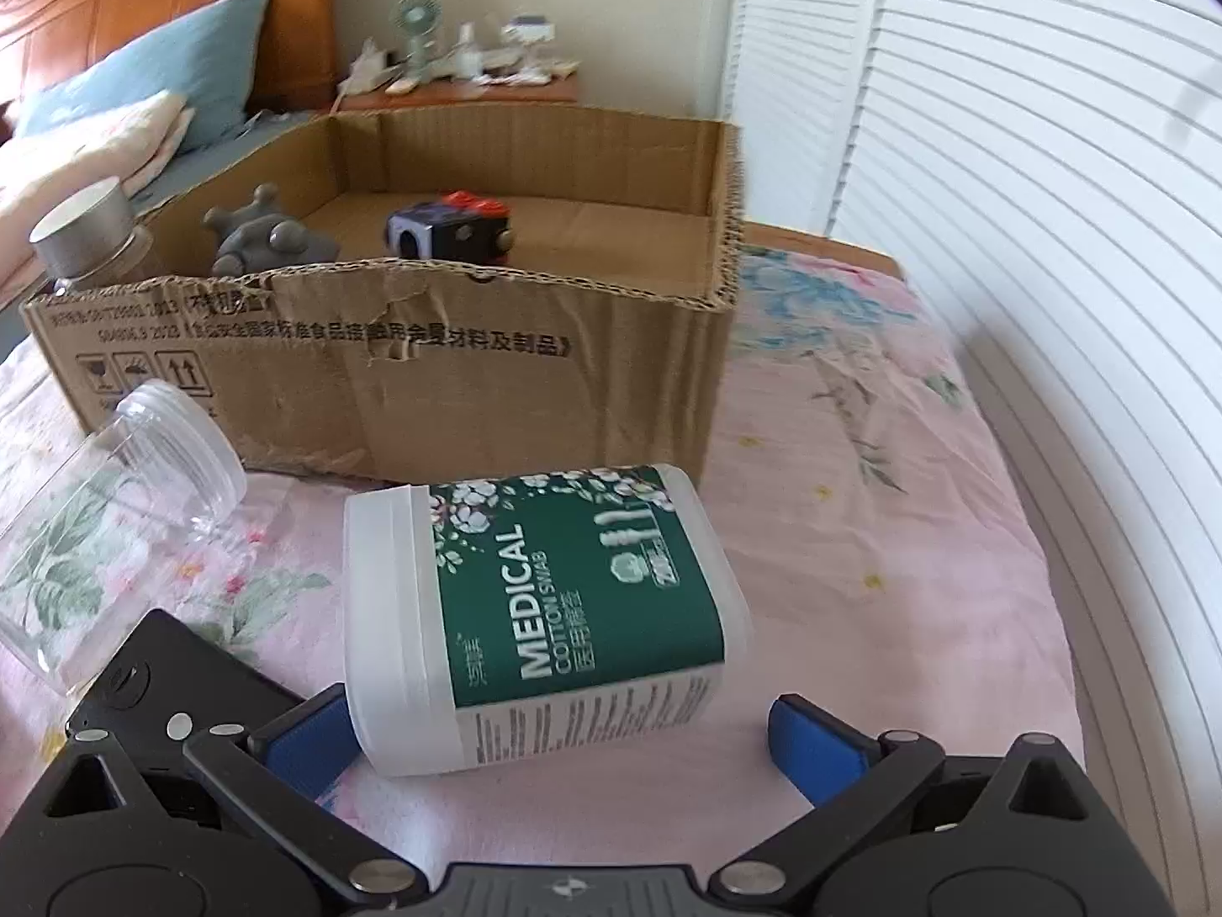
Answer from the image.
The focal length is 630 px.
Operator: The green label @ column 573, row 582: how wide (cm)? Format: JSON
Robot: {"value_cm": 5.4}
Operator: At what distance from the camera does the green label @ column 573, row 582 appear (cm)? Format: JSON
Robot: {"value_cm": 12.7}
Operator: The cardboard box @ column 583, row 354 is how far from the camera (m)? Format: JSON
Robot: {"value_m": 0.142}
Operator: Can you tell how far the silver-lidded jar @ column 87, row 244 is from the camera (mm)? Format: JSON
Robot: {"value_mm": 147}
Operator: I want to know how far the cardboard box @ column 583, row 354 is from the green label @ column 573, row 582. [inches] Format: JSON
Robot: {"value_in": 2.1}
